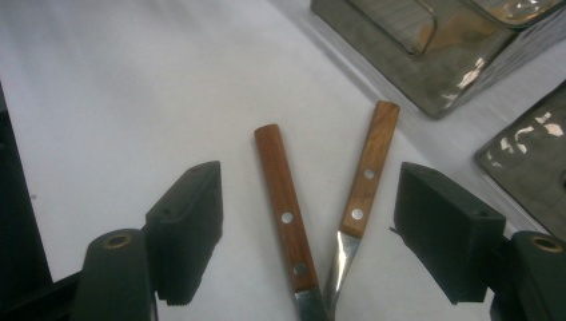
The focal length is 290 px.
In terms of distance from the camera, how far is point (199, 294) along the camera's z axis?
0.147m

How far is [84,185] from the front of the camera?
0.563ft

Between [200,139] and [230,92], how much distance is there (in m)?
0.043

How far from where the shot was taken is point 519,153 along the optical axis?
16.0 centimetres

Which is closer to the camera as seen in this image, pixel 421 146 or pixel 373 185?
pixel 373 185

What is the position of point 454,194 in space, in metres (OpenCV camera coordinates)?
(0.046, 0.009, 0.077)

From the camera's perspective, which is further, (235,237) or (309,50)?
(309,50)

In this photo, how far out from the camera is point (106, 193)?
0.170 m

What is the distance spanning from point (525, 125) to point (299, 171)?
0.404 ft

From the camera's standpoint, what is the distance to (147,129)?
0.629 ft

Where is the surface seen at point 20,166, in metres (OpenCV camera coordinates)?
(-0.160, 0.004, 0.176)

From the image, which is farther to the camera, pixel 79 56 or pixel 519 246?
pixel 79 56

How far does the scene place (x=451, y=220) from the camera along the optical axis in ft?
0.242

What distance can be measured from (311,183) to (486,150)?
0.111 metres

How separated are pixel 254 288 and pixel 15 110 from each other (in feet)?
0.650

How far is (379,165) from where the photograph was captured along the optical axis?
0.568 ft

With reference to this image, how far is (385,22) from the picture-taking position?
0.198 metres
